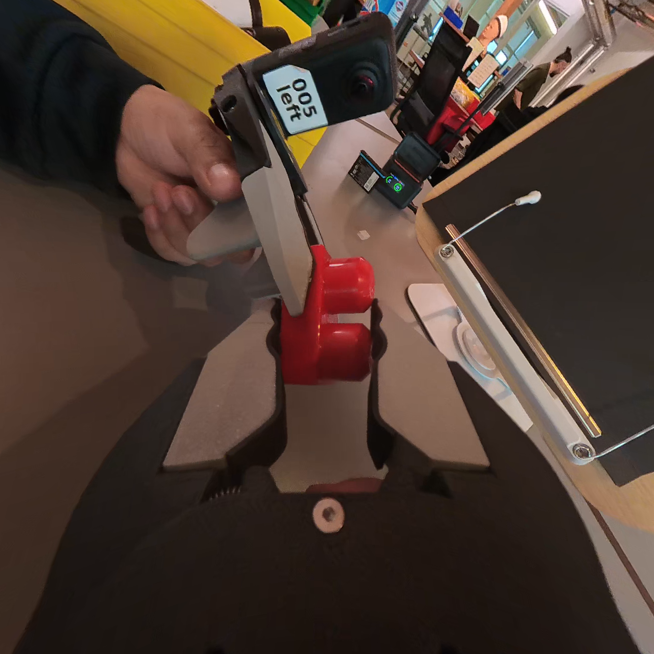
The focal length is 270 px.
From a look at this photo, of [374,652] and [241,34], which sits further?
[241,34]

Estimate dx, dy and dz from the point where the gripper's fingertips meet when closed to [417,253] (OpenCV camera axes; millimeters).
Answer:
(148, -106, 295)

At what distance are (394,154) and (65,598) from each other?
0.568 meters

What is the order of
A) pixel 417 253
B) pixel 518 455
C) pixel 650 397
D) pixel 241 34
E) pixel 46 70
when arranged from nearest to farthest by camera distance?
pixel 518 455 → pixel 46 70 → pixel 650 397 → pixel 241 34 → pixel 417 253

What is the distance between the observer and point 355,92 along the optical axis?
0.174 m

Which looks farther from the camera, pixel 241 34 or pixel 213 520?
pixel 241 34

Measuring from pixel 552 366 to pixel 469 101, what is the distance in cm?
323.1

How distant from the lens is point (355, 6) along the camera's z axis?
1.264m

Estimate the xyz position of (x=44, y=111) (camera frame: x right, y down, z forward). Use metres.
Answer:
(-0.152, -0.116, 0.148)

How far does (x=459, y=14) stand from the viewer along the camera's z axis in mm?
4129

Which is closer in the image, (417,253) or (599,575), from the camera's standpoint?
(599,575)

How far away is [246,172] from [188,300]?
11.4 cm

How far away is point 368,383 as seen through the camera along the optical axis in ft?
0.827

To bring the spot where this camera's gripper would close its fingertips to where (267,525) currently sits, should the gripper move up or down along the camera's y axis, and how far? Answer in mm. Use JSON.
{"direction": "down", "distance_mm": 49}

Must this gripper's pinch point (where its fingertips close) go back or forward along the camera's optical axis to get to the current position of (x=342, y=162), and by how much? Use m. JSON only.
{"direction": "forward", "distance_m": 0.317}

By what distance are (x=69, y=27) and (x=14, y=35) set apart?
0.083 ft

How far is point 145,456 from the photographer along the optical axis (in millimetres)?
63

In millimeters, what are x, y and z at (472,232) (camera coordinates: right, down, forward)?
(142, -92, 267)

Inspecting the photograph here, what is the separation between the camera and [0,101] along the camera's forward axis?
14.3 cm

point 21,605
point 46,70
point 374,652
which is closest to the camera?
point 374,652

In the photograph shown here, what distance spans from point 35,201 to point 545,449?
0.559 meters

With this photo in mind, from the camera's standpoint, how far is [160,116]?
15.0cm

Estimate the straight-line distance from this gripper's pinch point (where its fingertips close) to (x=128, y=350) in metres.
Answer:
0.122

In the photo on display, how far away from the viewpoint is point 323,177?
0.405 meters

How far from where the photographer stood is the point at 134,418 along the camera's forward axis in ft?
0.489

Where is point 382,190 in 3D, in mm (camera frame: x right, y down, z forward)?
(97, -241, 484)
